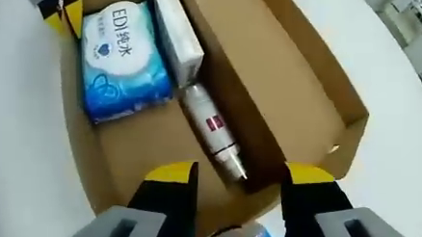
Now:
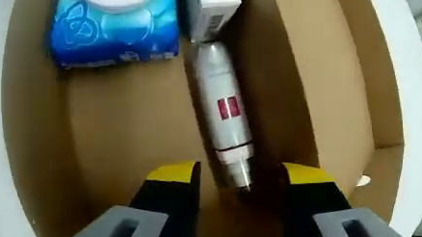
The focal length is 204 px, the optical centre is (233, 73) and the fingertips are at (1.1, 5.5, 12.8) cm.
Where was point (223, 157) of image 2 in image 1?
[219, 157]
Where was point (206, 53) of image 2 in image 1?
[191, 92]
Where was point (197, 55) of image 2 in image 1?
[186, 94]
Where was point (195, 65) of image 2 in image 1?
[185, 102]
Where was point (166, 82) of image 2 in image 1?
[168, 117]
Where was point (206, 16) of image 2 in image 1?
[185, 68]
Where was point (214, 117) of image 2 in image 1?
[206, 131]
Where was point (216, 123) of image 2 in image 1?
[208, 135]
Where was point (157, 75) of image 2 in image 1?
[161, 114]
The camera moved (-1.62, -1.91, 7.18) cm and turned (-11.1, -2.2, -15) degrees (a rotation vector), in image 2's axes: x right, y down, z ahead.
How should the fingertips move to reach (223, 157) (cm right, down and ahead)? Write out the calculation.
Match in image 1: (219, 157)
Lens distortion: small
Without the rotation = (219, 157) rotated by (11.1, 2.2, 15) degrees = (212, 109)
Parallax in y = 109 − 157 = -48 px
Pixels from centre = 109 − 73 = 36 px
Depth = (focal length × move down − pixels from centre × move ahead) / parallax = (204 × (-1.91) − 36 × 7.18) / (-48) = (-389.64 − 258.48) / (-48) = -648.12 / (-48) = 13.5 cm
Right of the camera ≈ -0.8 cm
Down from the camera ≈ 5.9 cm
From the fingertips = (right, down, depth) − fingertips = (-0.8, 5.9, 13.5) − (1.1, 5.5, 12.8) = (-1.9, 0.4, 0.7) cm
Between the fingers? maybe
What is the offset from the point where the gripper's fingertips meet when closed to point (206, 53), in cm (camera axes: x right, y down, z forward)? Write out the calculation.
Match in image 1: (191, 92)
Lens distortion: small
Without the rotation = (191, 92) rotated by (11.1, 2.2, 15) degrees = (201, 42)
Parallax in y = 42 − 53 = -11 px
Pixels from centre = 42 − 73 = -31 px
Depth = (focal length × move down − pixels from centre × move ahead) / parallax = (204 × (-1.91) − (-31) × 7.18) / (-11) = (-389.64 − (-222.58)) / (-11) = -167.06 / (-11) = 15.2 cm
Right of the camera = (x − centre x) × depth / focal length = (206 − 233) × 15.2 / 204 = -2.0 cm
Down from the camera = (y − centre y) × depth / focal length = (53 − 73) × 15.2 / 204 = -1.5 cm
From the fingertips = (right, down, depth) − fingertips = (-2.0, -1.5, 15.2) − (1.1, 5.5, 12.8) = (-3.1, -7.0, 2.4) cm
Between the fingers? no
